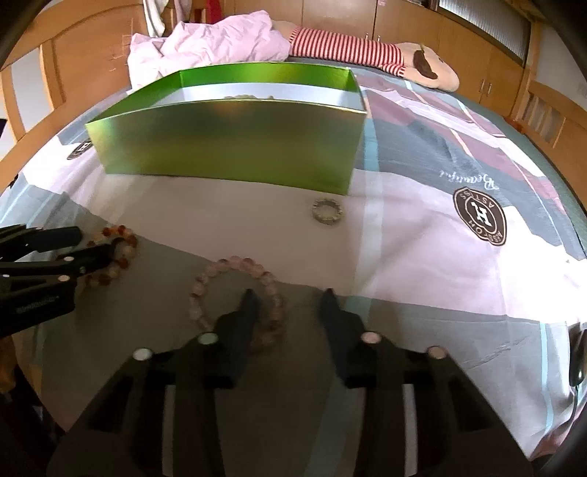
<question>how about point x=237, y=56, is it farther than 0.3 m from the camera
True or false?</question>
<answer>True</answer>
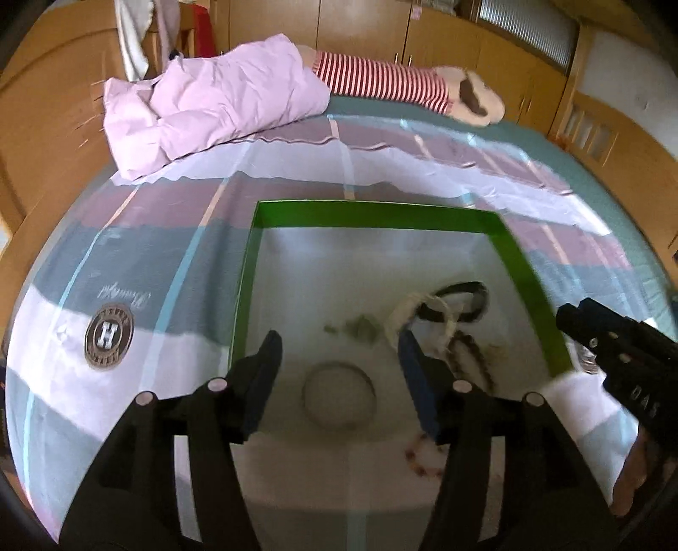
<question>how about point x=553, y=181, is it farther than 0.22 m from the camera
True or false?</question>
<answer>True</answer>
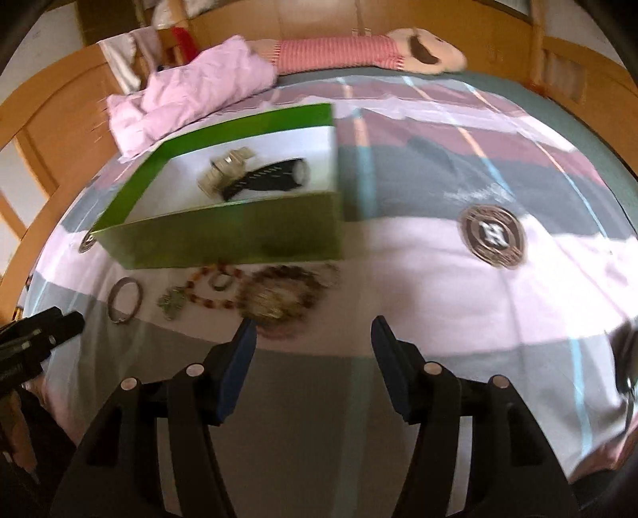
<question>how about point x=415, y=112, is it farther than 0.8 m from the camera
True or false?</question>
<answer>False</answer>
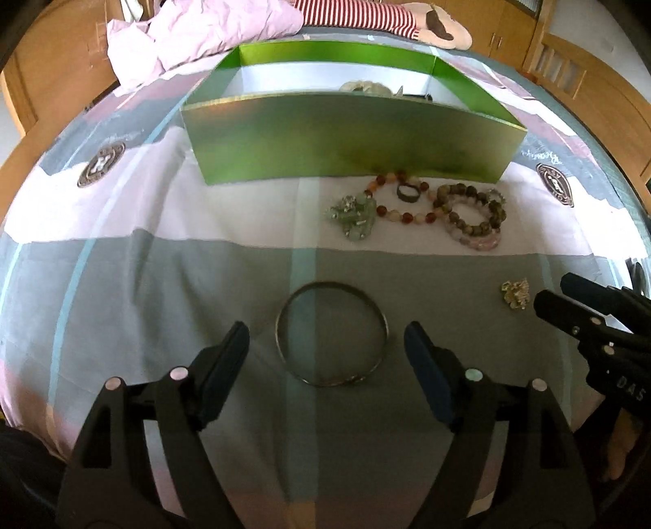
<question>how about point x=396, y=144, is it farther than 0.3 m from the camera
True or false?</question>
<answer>False</answer>
